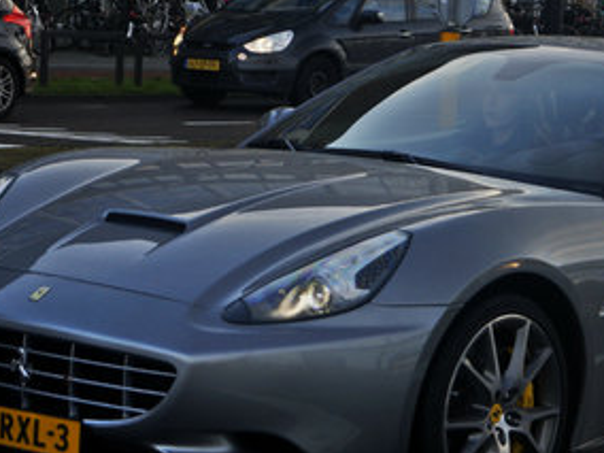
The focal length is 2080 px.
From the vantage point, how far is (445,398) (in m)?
5.36

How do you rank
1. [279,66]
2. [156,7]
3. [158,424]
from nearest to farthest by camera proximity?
[158,424] → [279,66] → [156,7]

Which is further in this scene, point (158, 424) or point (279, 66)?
point (279, 66)

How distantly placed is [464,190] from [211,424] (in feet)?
3.90

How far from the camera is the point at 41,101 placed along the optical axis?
23.8 meters

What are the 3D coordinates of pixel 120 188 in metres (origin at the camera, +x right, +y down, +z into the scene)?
(-0.51, -0.11, 5.94)

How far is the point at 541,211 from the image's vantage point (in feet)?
18.8

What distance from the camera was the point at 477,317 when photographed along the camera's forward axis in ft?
17.8

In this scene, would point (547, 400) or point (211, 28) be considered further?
point (211, 28)

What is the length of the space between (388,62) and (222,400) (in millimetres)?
2414

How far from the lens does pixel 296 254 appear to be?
5.30m

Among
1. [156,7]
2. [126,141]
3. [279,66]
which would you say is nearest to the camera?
[126,141]

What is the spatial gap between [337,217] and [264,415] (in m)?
0.67

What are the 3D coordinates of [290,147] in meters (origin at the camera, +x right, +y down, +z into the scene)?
(-0.04, -0.25, 6.71)

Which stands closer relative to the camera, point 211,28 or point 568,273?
point 568,273

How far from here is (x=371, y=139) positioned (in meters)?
6.56

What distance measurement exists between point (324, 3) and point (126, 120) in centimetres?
320

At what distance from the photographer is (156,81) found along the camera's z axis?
27058 millimetres

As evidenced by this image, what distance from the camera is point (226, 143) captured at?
1823 centimetres

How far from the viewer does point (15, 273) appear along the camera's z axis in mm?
5477

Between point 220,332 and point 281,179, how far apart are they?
3.14 ft

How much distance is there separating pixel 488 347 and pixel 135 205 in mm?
1051

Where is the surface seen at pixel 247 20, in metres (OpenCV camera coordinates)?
(-0.61, -2.32, 23.51)
